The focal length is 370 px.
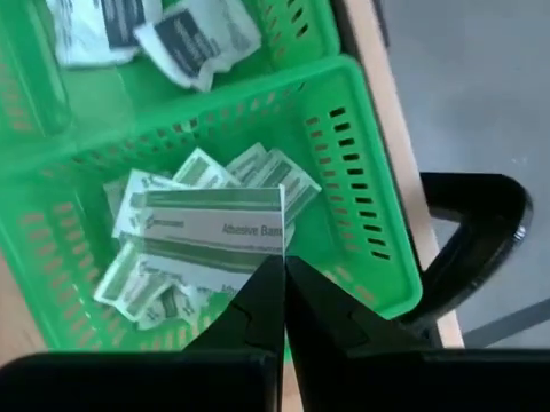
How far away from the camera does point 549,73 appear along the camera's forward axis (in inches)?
47.51

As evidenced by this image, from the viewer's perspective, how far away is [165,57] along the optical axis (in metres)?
0.18

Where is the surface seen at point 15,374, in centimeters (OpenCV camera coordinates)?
(-2.5, 1.6, 3.3)

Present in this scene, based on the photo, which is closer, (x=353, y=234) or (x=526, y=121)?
(x=353, y=234)

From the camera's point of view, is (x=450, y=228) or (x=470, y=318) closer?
(x=450, y=228)

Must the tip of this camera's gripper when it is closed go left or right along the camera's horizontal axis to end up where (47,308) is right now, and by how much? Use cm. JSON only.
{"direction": "left", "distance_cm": 9.1}

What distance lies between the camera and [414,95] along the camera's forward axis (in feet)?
3.66

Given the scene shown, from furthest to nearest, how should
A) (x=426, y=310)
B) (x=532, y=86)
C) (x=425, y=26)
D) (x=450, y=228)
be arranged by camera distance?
(x=532, y=86)
(x=425, y=26)
(x=450, y=228)
(x=426, y=310)

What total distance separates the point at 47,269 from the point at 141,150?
0.210 ft

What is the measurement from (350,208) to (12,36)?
0.611 ft

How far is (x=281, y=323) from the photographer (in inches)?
2.65

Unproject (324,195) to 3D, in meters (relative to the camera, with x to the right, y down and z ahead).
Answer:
(0.027, -0.006, 0.208)

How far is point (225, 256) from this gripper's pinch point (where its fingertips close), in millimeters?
27

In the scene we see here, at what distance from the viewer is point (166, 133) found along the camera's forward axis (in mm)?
153

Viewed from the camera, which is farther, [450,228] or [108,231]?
[450,228]

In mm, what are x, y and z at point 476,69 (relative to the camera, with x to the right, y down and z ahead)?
(602, -413, 1153)

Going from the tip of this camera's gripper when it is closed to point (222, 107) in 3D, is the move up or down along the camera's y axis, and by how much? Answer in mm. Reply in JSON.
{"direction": "up", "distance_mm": 57}

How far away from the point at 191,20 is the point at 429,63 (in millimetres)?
1105

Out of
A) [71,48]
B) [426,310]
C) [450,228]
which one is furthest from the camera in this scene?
[450,228]

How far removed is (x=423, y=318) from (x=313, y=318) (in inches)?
5.59

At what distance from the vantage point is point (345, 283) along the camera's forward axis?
0.20m

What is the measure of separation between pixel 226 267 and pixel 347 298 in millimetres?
58

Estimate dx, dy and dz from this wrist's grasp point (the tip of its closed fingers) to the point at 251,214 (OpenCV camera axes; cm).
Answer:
(-1.1, -1.6, 0.9)

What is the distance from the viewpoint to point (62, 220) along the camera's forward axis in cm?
16.5

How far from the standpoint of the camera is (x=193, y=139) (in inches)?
7.26

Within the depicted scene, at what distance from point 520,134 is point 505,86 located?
15.8 centimetres

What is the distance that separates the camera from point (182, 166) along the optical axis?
0.18 m
